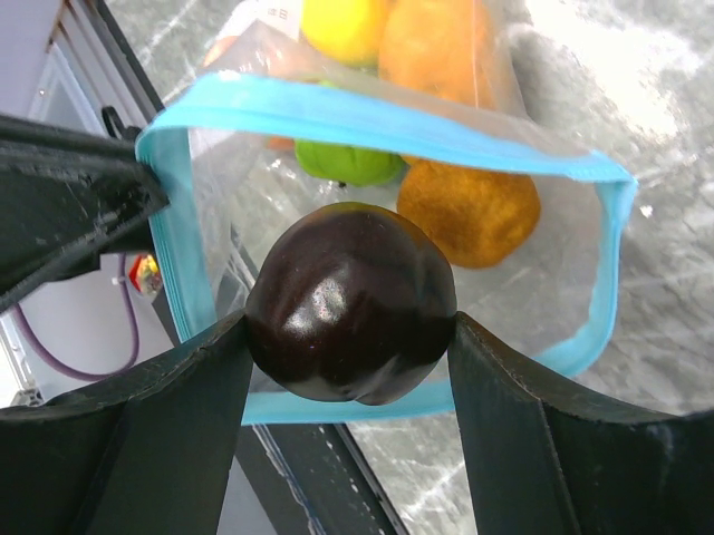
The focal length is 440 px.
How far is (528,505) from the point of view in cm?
7.3

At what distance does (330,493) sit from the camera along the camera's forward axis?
36.3 centimetres

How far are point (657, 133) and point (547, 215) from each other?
0.07 m

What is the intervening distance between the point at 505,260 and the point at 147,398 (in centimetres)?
22.5

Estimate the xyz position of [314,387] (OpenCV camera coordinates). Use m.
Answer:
(-0.014, 0.034, 0.121)

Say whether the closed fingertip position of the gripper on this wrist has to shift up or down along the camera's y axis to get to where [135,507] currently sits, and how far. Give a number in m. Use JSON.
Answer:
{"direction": "down", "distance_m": 0.023}

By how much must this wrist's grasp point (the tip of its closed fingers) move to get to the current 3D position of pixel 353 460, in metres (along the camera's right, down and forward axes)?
(-0.005, 0.139, 0.201)

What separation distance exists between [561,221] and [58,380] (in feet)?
2.36

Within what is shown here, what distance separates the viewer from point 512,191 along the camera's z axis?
18.7cm

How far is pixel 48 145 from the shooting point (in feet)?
0.32

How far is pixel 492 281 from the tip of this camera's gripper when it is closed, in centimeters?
14.6

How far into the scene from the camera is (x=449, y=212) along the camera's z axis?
0.19m

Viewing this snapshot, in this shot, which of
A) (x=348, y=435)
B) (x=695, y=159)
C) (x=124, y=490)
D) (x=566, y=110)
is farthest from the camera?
(x=348, y=435)

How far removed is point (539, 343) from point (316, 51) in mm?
209

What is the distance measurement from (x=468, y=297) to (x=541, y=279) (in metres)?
0.05

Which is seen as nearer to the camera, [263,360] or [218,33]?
[263,360]

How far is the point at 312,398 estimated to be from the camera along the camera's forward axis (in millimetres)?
127

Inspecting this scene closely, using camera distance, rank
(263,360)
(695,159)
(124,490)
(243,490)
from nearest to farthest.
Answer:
(124,490) → (263,360) → (695,159) → (243,490)

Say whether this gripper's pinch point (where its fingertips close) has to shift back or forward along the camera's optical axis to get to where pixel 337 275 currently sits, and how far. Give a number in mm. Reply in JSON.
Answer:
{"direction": "back", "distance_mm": 33}

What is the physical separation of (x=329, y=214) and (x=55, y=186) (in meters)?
0.07

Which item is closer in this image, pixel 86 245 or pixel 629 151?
pixel 86 245

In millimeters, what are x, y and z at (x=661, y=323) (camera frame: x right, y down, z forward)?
(152, 30, 223)

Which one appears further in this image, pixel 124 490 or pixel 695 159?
pixel 695 159

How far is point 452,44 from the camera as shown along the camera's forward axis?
195mm

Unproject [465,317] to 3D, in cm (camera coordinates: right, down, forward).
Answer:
(3.1, 1.6, 13.4)

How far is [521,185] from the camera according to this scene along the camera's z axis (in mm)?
190

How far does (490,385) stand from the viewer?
0.09 metres
